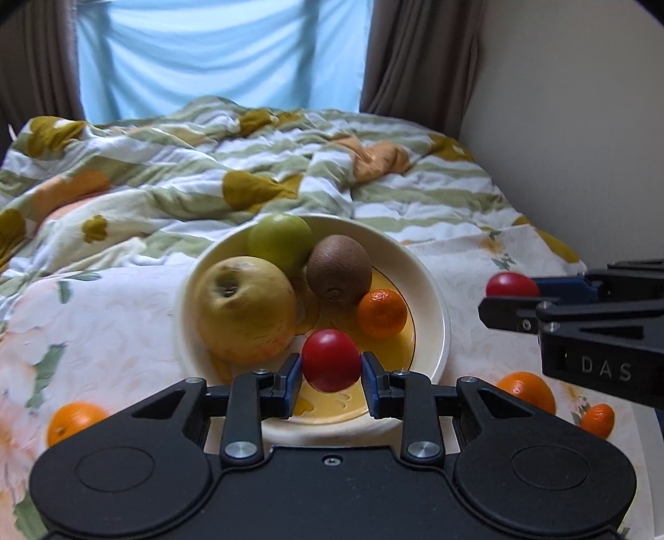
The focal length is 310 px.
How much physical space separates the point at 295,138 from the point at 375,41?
63.2 centimetres

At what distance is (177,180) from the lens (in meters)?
0.612

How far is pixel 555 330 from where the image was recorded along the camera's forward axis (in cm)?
9.7

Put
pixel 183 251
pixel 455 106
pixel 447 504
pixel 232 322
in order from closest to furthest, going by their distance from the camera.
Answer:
1. pixel 447 504
2. pixel 232 322
3. pixel 183 251
4. pixel 455 106

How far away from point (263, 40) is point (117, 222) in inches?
40.01

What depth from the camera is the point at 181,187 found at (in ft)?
1.921

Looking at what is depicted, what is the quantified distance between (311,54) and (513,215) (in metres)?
1.061

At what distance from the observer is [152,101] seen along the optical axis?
3.363 ft

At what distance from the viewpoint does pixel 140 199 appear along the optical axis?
0.542 m

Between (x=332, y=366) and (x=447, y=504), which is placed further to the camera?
(x=332, y=366)

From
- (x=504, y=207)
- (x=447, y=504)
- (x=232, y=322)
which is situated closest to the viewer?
(x=447, y=504)

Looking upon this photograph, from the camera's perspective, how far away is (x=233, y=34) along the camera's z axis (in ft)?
2.973

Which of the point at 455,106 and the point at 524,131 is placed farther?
the point at 455,106

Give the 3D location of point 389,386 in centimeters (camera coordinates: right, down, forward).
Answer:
(2.1, 3.5, 10.8)

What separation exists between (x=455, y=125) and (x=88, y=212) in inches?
53.72

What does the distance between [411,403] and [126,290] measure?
0.265 m

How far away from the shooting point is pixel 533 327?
0.121 m

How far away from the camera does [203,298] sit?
0.178 metres

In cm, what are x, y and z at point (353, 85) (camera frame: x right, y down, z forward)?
(9.6, -94.8, 120.9)

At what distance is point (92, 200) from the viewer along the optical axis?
0.525m

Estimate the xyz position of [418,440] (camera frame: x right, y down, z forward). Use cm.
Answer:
(2.0, 3.5, 6.5)

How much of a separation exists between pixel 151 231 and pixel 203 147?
37.1 cm

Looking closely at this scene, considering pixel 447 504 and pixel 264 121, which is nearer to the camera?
pixel 447 504
